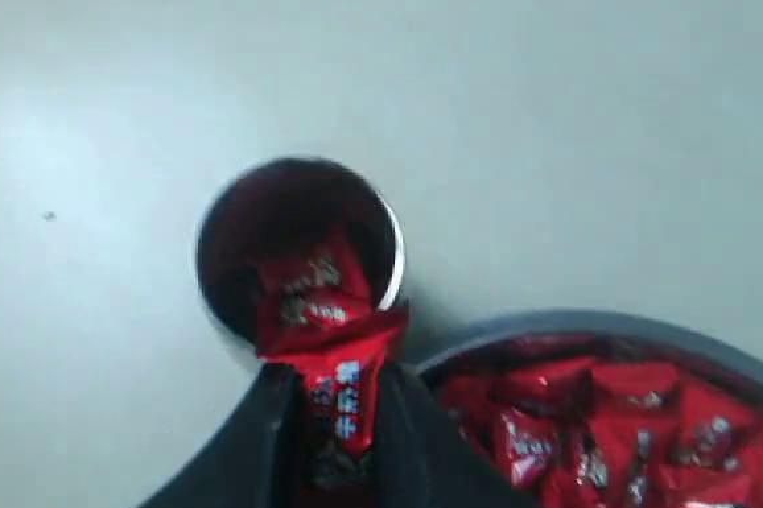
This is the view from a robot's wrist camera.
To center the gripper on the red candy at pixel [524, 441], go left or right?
The red candy at pixel [524, 441]? right.
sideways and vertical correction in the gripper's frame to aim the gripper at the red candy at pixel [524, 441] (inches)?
Move the gripper 2.7 in right and 3.1 in down.
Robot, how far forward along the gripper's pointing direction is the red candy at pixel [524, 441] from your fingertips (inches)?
3.6 in from the fingertips.
